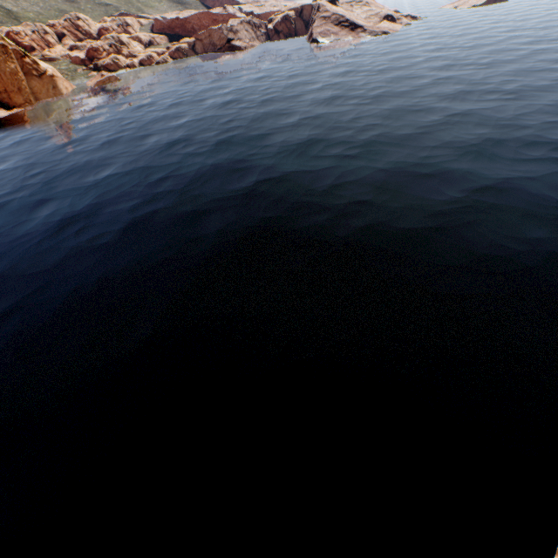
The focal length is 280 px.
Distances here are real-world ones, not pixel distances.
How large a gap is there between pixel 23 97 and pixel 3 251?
7521 cm

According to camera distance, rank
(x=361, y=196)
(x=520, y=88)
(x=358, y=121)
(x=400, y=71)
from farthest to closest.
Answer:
(x=400, y=71) → (x=520, y=88) → (x=358, y=121) → (x=361, y=196)

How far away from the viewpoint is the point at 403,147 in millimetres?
32062

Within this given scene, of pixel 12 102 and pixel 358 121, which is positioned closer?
pixel 358 121

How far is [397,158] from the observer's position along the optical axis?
3038cm

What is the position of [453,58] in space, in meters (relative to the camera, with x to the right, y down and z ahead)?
(37.99, -47.84, 60.62)

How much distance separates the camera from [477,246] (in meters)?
19.6

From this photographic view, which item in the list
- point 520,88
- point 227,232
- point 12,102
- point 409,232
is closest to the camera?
point 409,232

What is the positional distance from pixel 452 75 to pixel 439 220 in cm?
4792

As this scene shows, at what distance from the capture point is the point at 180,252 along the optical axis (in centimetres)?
2262

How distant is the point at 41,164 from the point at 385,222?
1900 inches

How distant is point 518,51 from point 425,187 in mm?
64040

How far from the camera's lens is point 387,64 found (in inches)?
2485

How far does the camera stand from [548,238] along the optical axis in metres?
19.4

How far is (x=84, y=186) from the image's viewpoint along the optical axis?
33.6m

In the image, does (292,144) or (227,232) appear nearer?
(227,232)

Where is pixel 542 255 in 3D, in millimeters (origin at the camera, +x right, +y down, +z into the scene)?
(17385, -1580, 18391)

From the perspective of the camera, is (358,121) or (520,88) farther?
(520,88)

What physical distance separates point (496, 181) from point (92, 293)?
3479cm

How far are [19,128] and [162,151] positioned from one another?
4216 cm

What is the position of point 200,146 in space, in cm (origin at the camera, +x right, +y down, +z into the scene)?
(-1094, -1865, 3912)

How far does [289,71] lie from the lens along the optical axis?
68.8m

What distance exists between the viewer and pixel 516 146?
29422 mm
